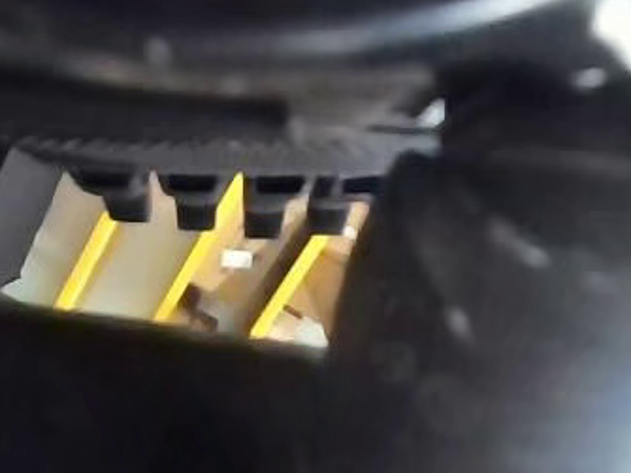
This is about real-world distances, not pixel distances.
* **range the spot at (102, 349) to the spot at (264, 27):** 3 inches
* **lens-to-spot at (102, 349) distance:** 4 inches
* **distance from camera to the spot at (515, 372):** 2 inches
